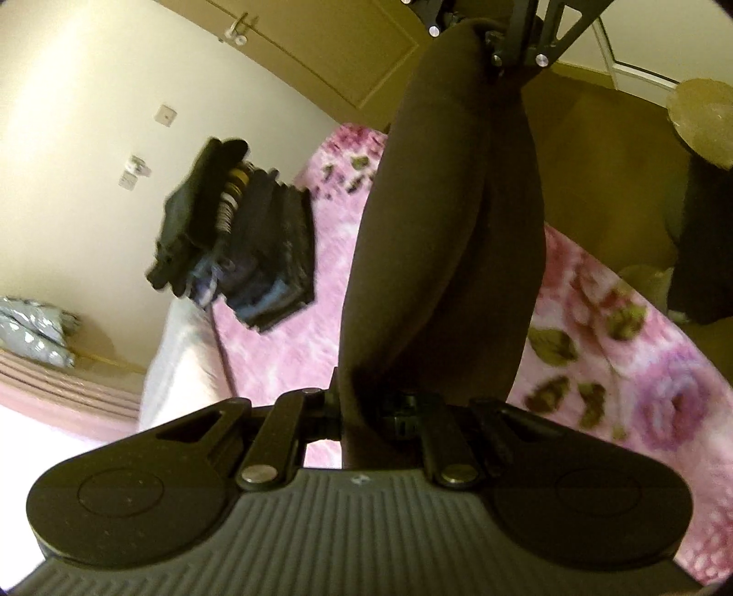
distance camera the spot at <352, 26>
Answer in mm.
1246 millimetres

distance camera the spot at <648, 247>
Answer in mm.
738 millimetres

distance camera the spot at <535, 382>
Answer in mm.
362 millimetres

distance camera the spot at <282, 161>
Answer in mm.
1919 millimetres

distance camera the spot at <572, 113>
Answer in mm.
1020 millimetres

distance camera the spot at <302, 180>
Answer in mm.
1023 millimetres

